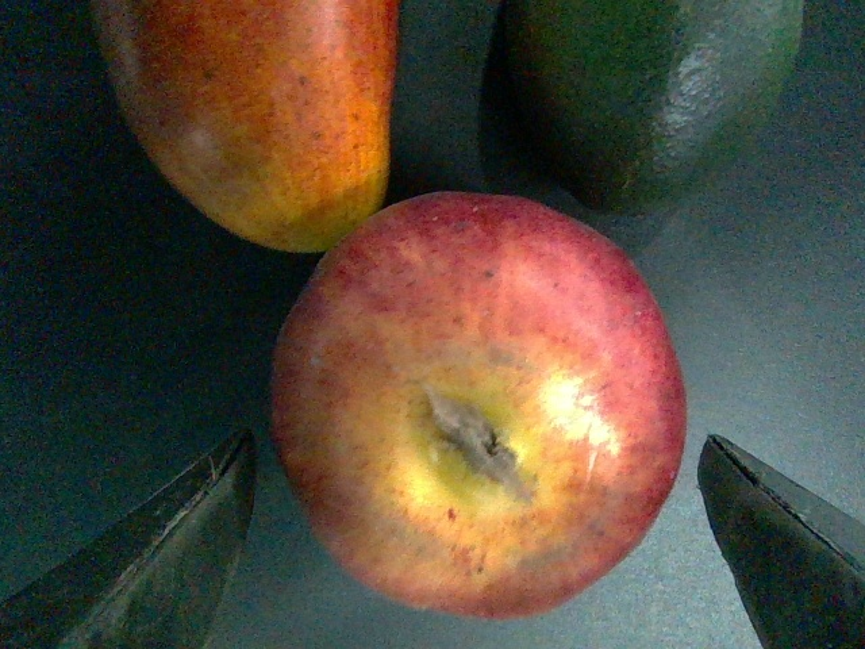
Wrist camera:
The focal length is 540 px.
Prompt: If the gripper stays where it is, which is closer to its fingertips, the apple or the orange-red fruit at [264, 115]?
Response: apple

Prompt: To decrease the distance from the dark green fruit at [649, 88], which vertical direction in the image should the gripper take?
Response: up

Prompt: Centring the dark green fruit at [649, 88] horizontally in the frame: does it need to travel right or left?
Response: left

